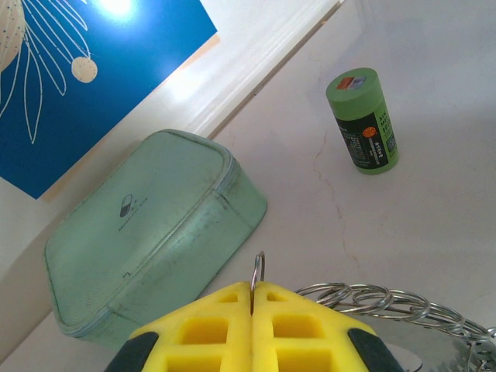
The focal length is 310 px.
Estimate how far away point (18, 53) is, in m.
0.399
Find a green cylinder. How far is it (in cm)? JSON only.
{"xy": [355, 96], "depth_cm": 27.5}
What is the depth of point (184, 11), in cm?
51.3
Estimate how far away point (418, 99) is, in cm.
38.1
